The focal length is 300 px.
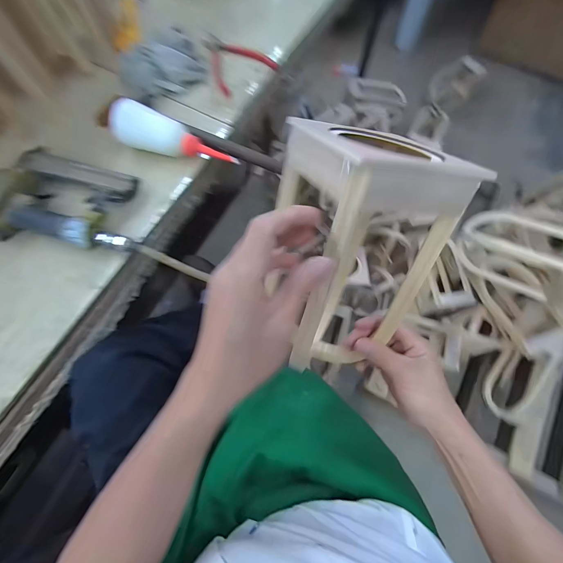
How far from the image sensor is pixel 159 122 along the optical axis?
0.434 meters

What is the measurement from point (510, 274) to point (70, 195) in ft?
3.186

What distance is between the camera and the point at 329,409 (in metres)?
0.483

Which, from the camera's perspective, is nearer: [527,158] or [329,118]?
[329,118]

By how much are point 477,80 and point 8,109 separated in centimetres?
181.3

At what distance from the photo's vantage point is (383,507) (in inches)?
11.36

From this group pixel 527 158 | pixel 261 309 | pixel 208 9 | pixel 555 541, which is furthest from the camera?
pixel 527 158

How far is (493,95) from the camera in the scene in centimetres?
143.0

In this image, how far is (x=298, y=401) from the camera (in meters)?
0.465

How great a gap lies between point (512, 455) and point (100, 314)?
3.662ft

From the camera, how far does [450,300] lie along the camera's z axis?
1.011 meters

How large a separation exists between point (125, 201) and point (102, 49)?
293mm

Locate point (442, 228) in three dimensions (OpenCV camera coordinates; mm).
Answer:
(135, -44, 248)

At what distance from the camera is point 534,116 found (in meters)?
1.414

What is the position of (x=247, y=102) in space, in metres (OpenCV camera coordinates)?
(-0.059, -0.313, 0.518)

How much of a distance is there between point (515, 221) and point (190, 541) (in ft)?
3.078

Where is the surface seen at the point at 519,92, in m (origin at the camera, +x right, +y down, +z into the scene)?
(1.119, -0.891, 1.390)

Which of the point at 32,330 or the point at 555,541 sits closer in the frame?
the point at 555,541

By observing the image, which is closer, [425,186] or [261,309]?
[261,309]

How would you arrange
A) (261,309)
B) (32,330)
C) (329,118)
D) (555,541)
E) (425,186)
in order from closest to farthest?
(261,309) < (425,186) < (555,541) < (32,330) < (329,118)

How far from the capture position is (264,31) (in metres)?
0.646

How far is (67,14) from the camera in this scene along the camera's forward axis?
44.6 cm

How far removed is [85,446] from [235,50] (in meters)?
0.697
